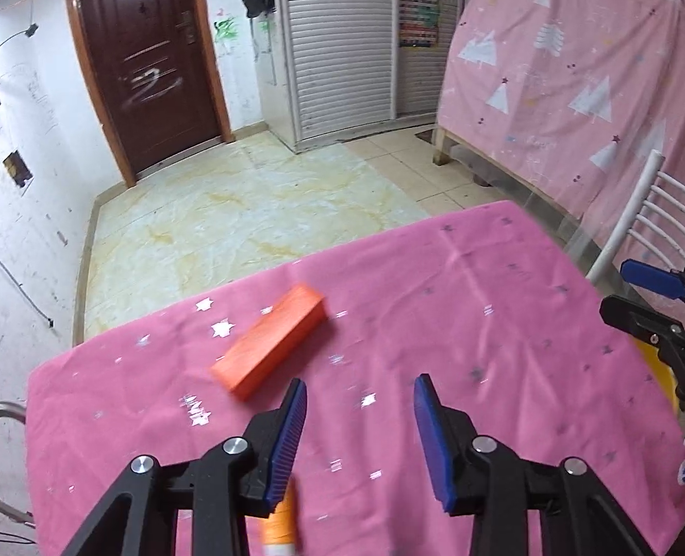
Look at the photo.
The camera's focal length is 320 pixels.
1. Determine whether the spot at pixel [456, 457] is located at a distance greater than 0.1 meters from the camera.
No.
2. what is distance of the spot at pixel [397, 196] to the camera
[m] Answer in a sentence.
The spot at pixel [397, 196] appears at a camera distance of 1.58 meters.
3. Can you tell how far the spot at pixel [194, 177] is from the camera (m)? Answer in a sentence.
The spot at pixel [194, 177] appears at a camera distance of 1.87 meters.
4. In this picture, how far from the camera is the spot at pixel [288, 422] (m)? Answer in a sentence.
The distance between the camera and the spot at pixel [288, 422] comes out to 0.09 meters.
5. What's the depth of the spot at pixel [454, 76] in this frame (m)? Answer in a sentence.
Relative to the camera, the spot at pixel [454, 76] sits at a depth of 1.33 meters.
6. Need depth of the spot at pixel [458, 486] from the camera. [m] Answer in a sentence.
In camera coordinates, the spot at pixel [458, 486] has a depth of 0.06 meters.
